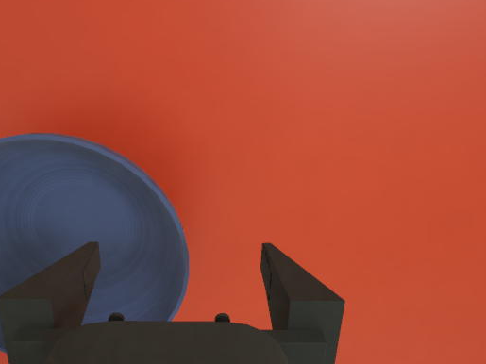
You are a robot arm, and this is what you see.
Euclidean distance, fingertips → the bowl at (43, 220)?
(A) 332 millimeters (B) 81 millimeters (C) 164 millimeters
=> (C) 164 millimeters
